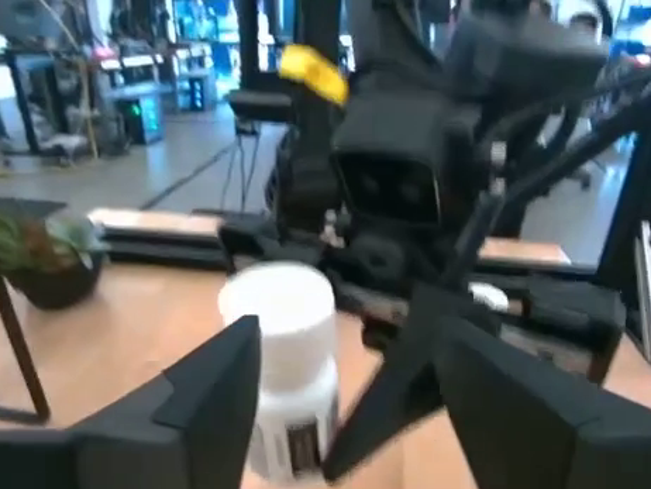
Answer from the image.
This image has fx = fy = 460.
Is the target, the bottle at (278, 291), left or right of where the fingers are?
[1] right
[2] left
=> 2
